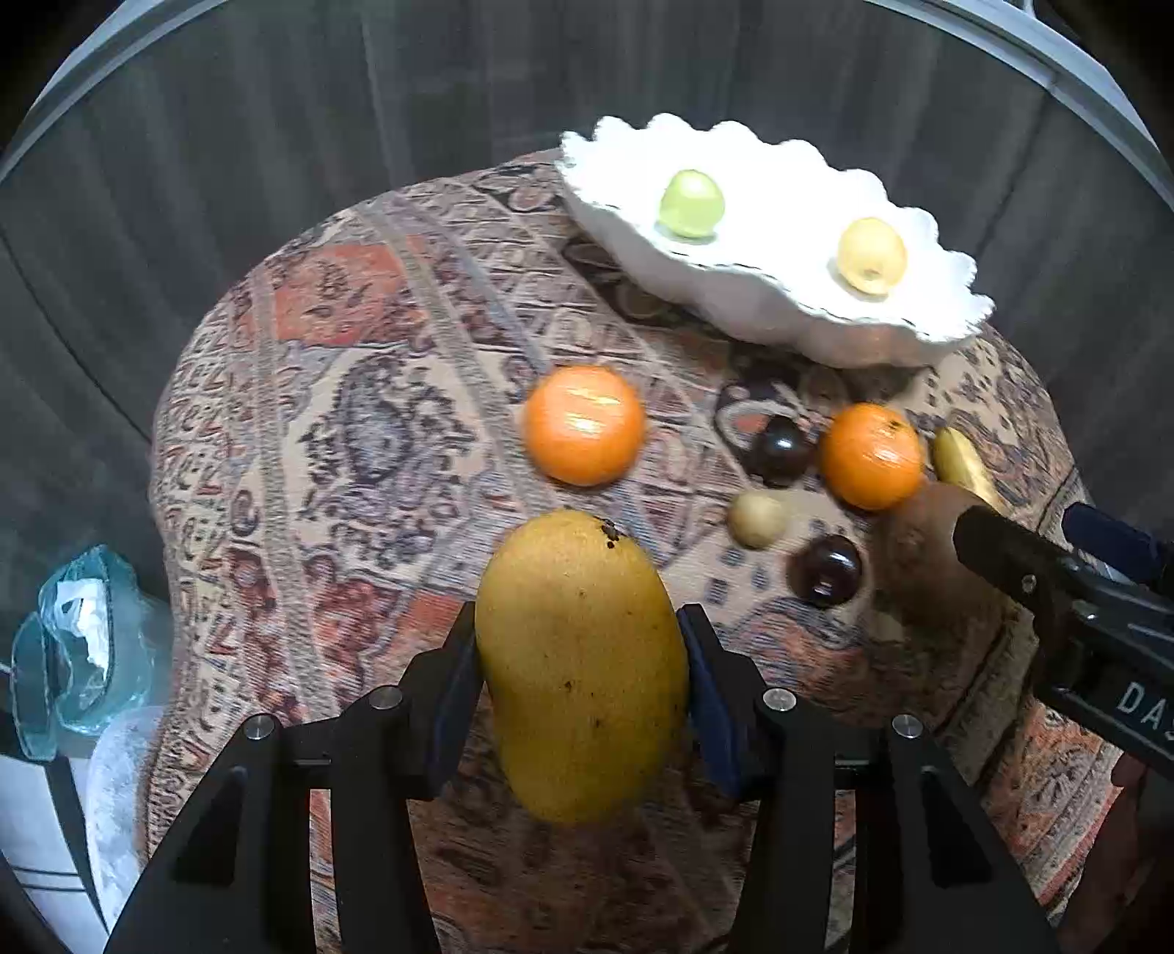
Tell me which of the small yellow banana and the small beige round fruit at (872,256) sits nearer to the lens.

small yellow banana

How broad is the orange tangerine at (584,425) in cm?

4.3

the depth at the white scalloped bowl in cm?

14.0

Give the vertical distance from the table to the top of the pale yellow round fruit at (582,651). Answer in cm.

5.8

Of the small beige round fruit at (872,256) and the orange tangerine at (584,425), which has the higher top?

small beige round fruit

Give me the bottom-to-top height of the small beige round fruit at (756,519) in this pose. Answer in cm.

1.7

